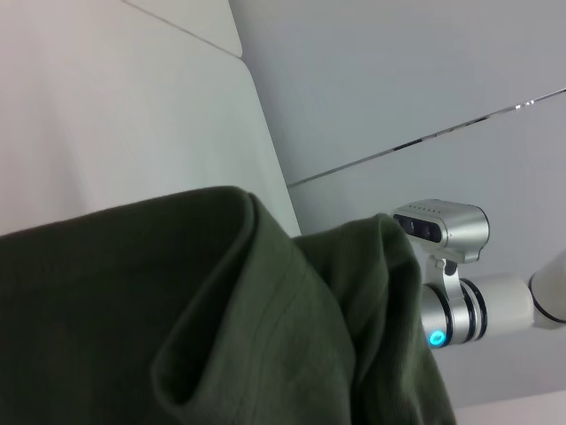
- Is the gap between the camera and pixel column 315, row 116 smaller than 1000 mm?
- Yes
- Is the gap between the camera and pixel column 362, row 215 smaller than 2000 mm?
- Yes
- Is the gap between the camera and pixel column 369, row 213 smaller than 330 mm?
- No
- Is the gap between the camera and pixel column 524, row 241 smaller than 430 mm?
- No
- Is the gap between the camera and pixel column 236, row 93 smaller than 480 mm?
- No
